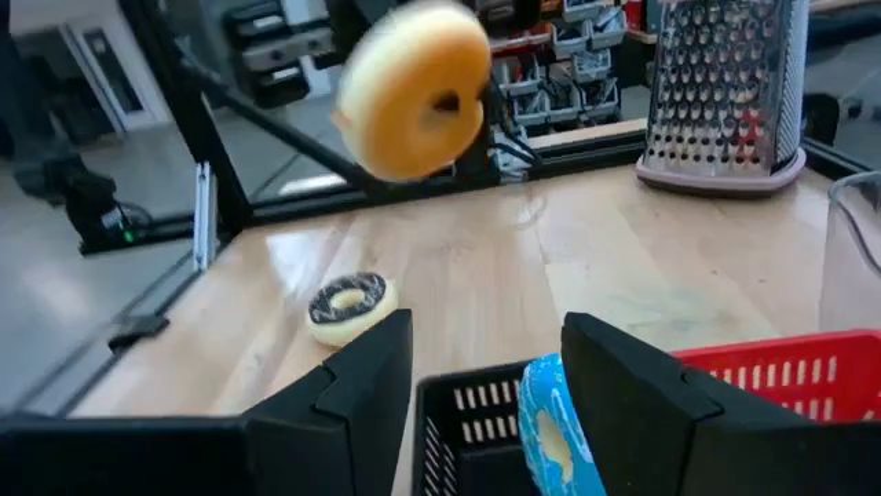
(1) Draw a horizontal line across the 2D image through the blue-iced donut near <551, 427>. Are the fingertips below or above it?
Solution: In the 2D image, the fingertips are above the blue-iced donut near <551, 427>.
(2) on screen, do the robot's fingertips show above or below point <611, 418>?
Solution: In the photo, the robot's fingertips are above point <611, 418>.
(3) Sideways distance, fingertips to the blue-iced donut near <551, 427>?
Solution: Estimate: 4.0 cm right.
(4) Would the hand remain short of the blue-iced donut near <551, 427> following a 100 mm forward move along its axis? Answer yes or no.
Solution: no
